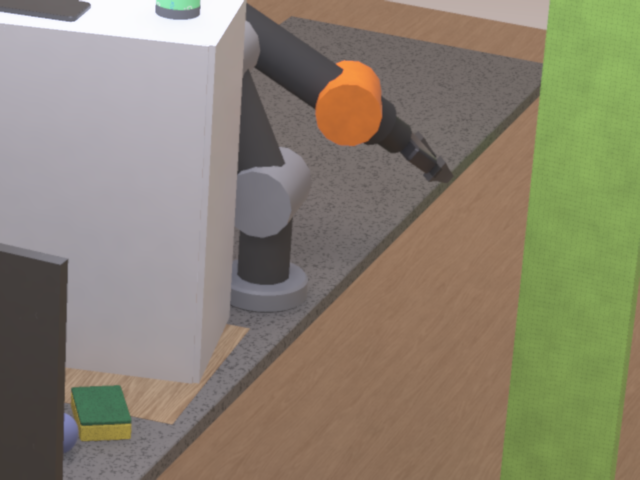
please estimate depth for the point at (233,41)
Roughly is fine.
Around 11 feet
dist the sponge @ (101,413) to the point at (233,41)? Roughly is fine.
Around 2 feet
Who's closer to the camera, the point at (17,157) or the point at (600,439)?
The point at (17,157)
Distance of the sponge @ (101,413) from the lens? Roughly is fine.
Around 11 feet
What's the depth to the point at (201,305)? Roughly is fine.
Around 12 feet
Is it the case that the point at (566,15) is closer to the camera than the point at (189,300)? Reply YES or NO.
NO
Need depth of the point at (141,323) from the camera. Roughly is fine.
Around 12 feet
